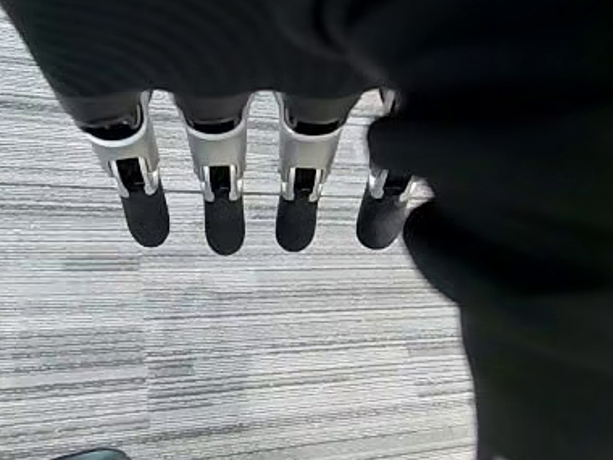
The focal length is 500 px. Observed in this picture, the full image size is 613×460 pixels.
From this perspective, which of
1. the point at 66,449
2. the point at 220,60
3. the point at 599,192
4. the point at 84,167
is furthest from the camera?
the point at 84,167

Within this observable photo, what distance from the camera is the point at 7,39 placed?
0.632 m

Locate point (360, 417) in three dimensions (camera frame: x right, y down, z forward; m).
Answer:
(0.068, 0.237, 0.623)

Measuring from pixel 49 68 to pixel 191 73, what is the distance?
1.11 inches

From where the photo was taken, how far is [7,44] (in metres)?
0.630

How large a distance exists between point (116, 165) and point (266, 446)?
51.2 centimetres

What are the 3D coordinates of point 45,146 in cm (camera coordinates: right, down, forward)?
(-32.1, -10.3, 60.6)

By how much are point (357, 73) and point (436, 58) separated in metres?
0.028

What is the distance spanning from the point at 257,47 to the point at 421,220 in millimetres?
39

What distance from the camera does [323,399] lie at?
61.6 centimetres

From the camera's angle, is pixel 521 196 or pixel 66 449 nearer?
pixel 521 196

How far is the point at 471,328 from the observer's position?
0.077 m

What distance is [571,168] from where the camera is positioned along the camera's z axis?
0.058 m

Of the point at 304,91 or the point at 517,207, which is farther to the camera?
the point at 304,91

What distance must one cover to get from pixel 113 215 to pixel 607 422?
2.008 feet

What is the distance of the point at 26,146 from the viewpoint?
59.8cm

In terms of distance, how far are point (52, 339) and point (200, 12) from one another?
551mm

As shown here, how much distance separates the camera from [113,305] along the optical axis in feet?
1.867

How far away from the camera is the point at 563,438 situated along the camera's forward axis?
0.218 feet

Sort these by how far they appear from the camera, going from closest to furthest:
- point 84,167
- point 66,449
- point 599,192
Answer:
point 599,192, point 66,449, point 84,167

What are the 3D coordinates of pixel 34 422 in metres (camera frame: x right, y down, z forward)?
(-0.290, 0.205, 0.498)

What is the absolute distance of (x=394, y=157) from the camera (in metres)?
0.078

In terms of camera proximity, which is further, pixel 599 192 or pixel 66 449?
pixel 66 449
